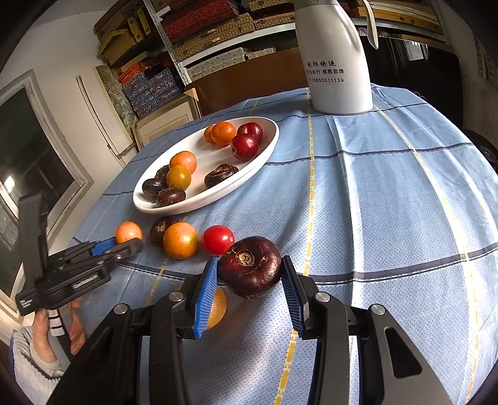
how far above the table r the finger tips about 2.8 cm
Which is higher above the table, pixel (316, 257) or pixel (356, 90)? pixel (356, 90)
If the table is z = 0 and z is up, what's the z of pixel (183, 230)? about 2.8 cm
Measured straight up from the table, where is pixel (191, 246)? about 1.5 cm
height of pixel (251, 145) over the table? about 3.0 cm
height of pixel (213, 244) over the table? about 1.8 cm
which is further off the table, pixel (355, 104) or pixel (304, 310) pixel (304, 310)
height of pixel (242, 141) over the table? about 3.9 cm
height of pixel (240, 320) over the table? about 0.0 cm
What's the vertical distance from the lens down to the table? about 14.0 cm
